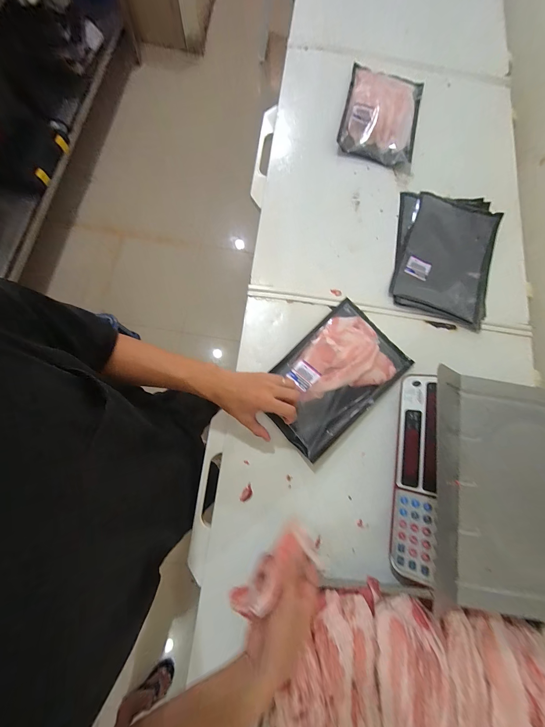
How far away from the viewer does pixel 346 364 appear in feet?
1.800

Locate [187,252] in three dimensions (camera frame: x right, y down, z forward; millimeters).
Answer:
(-625, -812, 1967)

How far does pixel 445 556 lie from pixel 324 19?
1.592 metres

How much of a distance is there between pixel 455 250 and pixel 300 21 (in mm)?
1001

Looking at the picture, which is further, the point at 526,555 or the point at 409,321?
the point at 409,321

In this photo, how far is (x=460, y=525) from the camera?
1.373 ft

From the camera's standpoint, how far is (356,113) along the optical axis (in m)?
0.662

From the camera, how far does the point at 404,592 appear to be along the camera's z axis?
44.9cm

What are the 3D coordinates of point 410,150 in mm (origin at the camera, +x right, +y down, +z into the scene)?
(339, -524, 662)

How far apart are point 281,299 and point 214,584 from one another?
55.7 cm

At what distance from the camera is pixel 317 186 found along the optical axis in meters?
0.644

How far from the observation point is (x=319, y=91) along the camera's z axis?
2.238 feet

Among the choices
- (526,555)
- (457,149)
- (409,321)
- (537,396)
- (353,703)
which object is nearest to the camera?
(353,703)

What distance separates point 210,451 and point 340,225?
0.586 meters

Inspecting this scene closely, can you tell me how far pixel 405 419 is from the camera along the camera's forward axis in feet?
1.677

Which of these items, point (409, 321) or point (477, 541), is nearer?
point (477, 541)

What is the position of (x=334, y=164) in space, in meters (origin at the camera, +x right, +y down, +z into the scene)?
(0.152, -0.487, 0.657)

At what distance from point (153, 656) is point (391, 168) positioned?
1079mm

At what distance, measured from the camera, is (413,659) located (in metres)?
0.379

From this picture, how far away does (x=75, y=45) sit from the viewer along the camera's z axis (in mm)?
1425

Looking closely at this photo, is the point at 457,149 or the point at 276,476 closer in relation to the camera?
the point at 276,476

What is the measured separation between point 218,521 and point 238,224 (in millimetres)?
1803

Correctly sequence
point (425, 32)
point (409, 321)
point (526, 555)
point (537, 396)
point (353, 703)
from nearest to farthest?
point (353, 703), point (526, 555), point (537, 396), point (409, 321), point (425, 32)
